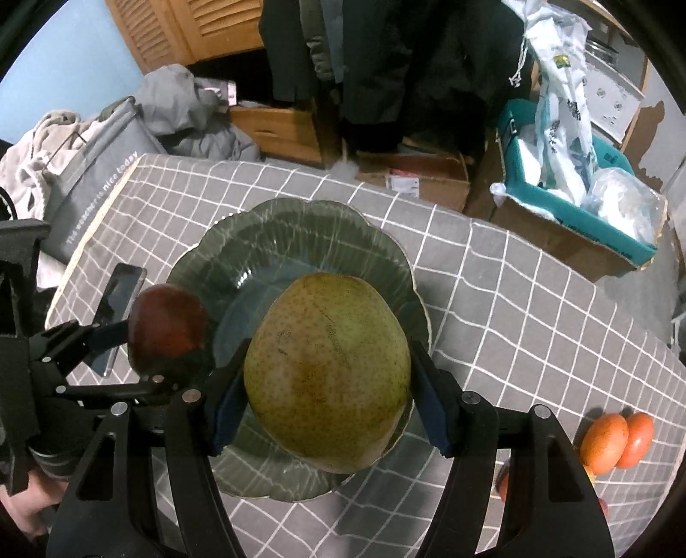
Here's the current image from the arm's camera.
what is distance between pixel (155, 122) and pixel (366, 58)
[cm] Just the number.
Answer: 57.4
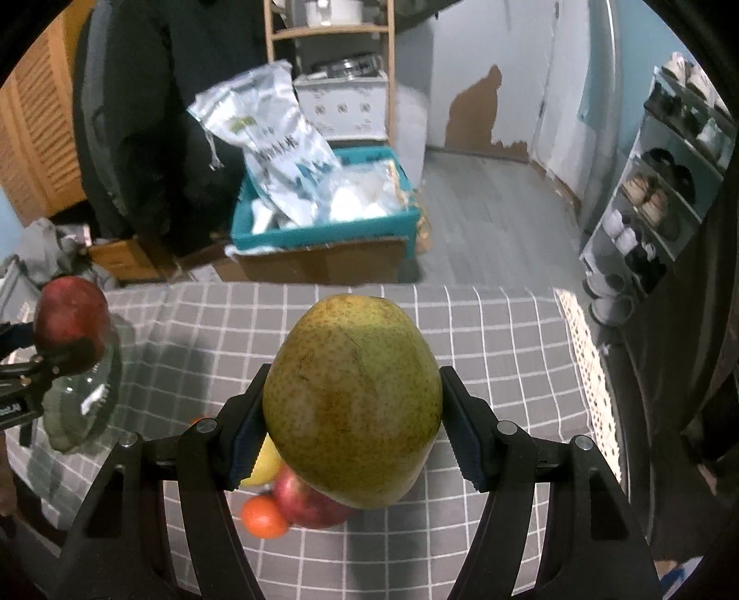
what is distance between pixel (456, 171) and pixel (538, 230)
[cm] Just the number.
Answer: 52.3
